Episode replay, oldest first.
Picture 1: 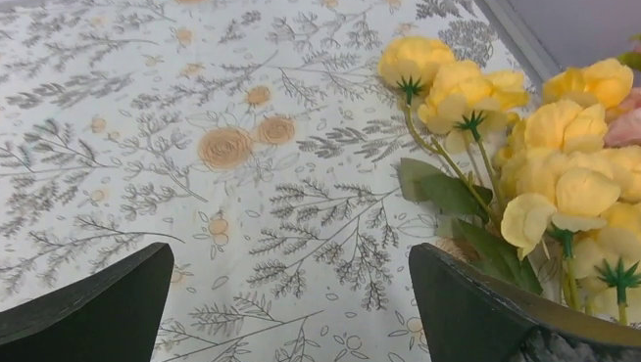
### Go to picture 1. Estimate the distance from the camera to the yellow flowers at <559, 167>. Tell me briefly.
Close to 9.1 in.

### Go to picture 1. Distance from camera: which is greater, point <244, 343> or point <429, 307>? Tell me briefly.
I'd go with point <244, 343>.

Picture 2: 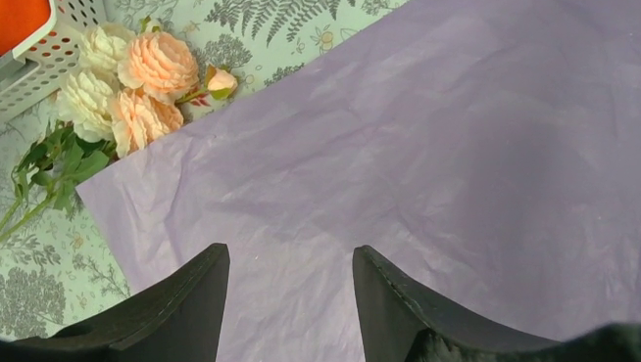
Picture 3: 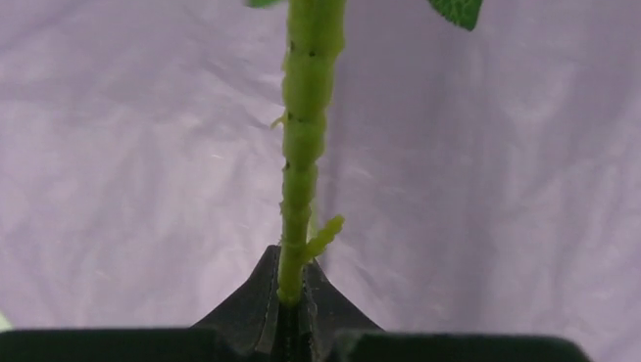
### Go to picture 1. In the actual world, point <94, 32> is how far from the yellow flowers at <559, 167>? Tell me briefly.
Just about 15.5 in.

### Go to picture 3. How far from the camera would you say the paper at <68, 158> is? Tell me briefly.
Its depth is about 11.0 in.

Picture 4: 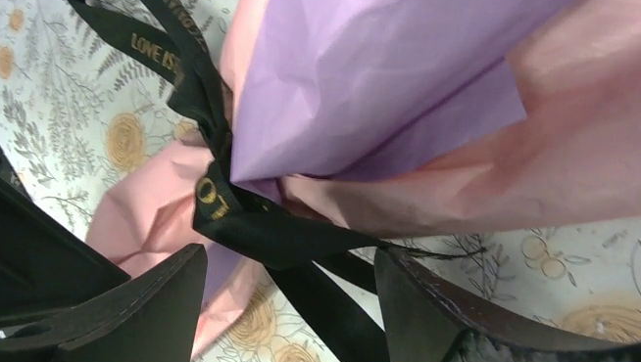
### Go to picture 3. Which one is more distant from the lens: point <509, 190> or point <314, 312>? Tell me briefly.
I'd go with point <509, 190>.

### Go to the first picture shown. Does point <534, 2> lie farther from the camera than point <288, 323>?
Yes.

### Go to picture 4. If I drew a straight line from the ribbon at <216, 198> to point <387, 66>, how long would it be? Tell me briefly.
Around 3.4 in.

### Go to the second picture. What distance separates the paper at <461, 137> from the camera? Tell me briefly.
I'd say 13.0 in.

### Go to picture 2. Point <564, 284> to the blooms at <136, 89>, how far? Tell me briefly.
Estimated: 15.0 in.

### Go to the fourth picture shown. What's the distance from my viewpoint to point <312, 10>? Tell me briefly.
4.5 in from the camera.

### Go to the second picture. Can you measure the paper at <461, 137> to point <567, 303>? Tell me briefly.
Around 5.3 in.

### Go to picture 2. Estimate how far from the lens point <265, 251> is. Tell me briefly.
14.5 in, roughly.

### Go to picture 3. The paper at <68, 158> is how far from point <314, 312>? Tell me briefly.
They're about 10.4 in apart.

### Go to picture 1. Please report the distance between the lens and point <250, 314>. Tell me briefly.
9.6 in.

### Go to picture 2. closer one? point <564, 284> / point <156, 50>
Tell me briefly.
Point <564, 284> sits closer.

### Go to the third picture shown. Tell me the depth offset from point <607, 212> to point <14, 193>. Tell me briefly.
Point <14, 193> sits 1.9 in further back.

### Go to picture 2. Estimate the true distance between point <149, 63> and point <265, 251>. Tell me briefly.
My estimate is 7.8 in.

